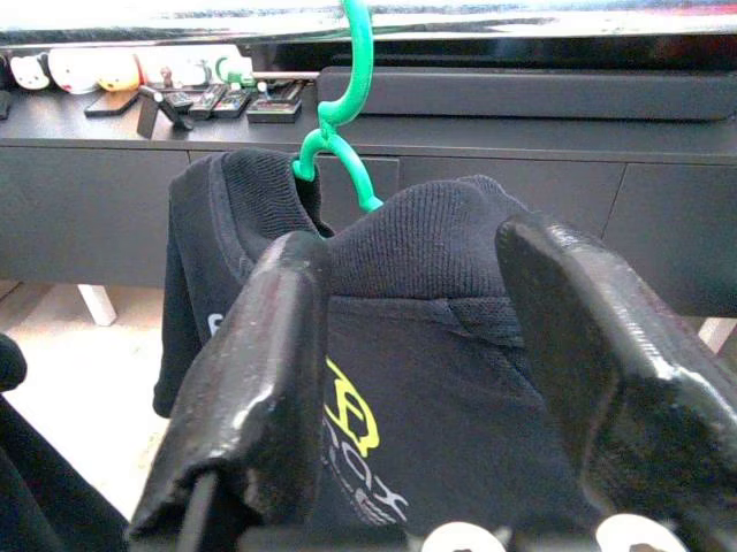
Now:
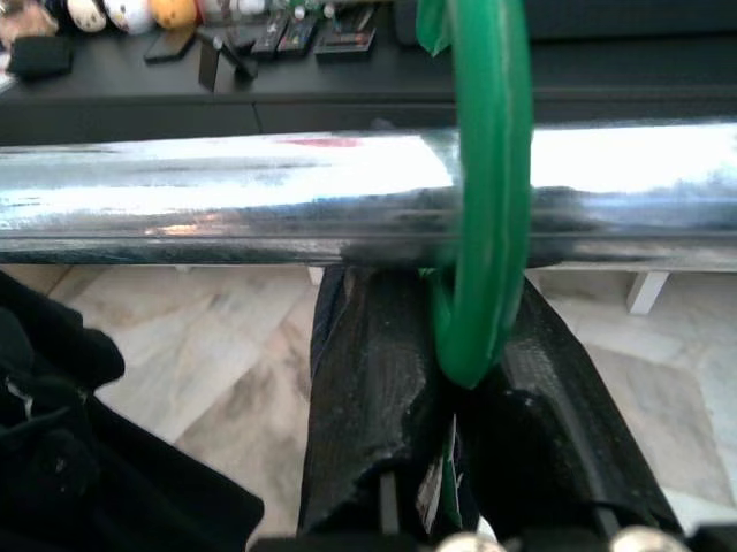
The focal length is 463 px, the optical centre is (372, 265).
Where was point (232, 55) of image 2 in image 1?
[171, 111]
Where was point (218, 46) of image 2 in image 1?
[159, 99]
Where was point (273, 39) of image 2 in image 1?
[210, 102]
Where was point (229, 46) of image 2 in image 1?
[169, 103]
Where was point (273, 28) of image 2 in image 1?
[210, 95]
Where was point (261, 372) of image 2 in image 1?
hidden
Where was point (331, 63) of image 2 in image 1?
[260, 122]
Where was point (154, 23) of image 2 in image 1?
[98, 85]
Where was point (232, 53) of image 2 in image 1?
[171, 109]
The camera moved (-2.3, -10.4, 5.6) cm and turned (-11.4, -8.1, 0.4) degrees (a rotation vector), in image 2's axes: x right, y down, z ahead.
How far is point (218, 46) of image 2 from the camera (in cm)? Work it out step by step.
Match in image 1: (159, 99)
Lens distortion: small
Corrected for the turn = (159, 99) rotated by (11.4, 8.1, -0.4) degrees = (217, 0)
Disparity in y = 0 - 46 = -46 px
Pixels from centre = 0 - 265 = -265 px
Depth = (focal length * move down - pixels from centre * move ahead) / disparity = (463 * (-10.4) - (-265) * 5.6) / (-46) = (-4815.2 - (-1484)) / (-46) = -3331.2 / (-46) = 72.4 cm
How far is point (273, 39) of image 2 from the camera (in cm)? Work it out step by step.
Match in image 1: (210, 102)
Lens distortion: small
Corrected for the turn = (210, 102) rotated by (11.4, 8.1, -0.4) degrees = (268, -1)
Disparity in y = -1 - 39 = -40 px
Pixels from centre = -1 - 265 = -266 px
Depth = (focal length * move down - pixels from centre * move ahead) / disparity = (463 * (-10.4) - (-266) * 5.6) / (-40) = (-4815.2 - (-1489.6)) / (-40) = -3325.6 / (-40) = 83.1 cm
